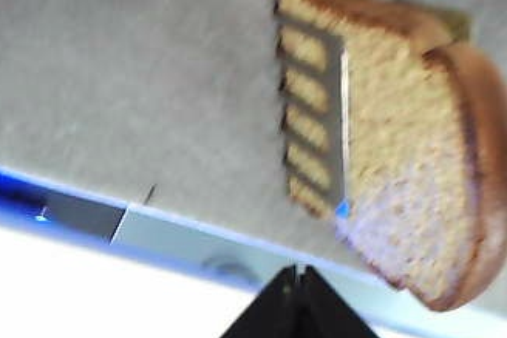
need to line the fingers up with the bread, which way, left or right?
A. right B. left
A
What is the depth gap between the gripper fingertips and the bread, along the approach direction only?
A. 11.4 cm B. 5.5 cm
A
